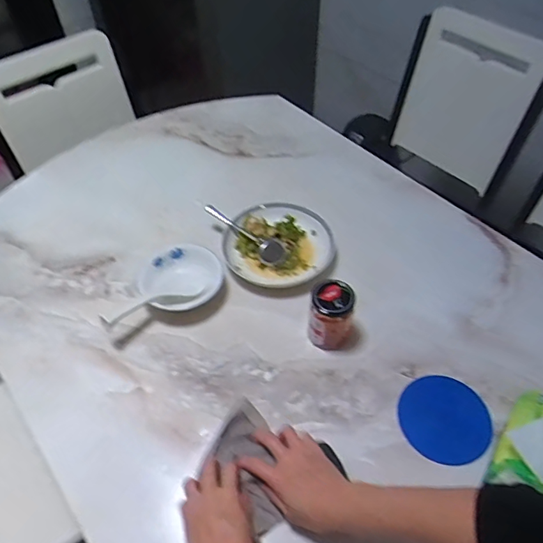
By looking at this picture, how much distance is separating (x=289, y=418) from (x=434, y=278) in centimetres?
35.6

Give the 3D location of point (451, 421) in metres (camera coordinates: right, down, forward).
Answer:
(0.259, 0.217, 0.676)

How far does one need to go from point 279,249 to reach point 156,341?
0.273m

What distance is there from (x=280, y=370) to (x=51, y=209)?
596mm

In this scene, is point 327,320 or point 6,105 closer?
point 327,320

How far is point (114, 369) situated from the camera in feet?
2.430

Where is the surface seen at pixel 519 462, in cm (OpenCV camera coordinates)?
(30.0, 23.1, 56.9)

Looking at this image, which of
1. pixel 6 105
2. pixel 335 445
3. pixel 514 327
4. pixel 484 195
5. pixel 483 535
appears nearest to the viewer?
pixel 483 535

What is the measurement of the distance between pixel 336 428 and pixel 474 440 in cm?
19.2

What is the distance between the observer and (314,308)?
0.695 meters

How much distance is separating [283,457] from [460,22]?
111.5cm

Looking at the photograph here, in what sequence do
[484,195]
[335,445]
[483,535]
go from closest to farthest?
[483,535] < [335,445] < [484,195]

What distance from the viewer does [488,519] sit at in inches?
16.89

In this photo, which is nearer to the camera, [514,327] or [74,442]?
[74,442]

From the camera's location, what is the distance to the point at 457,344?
0.755m

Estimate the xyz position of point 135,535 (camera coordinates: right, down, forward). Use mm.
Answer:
(-174, 338, 602)

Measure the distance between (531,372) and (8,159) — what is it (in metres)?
1.219

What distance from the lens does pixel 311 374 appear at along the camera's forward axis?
2.379 ft

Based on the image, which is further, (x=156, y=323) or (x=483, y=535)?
(x=156, y=323)

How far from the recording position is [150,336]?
0.779 metres

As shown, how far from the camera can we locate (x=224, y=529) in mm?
521

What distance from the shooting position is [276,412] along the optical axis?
2.272 ft

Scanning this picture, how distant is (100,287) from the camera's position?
851mm
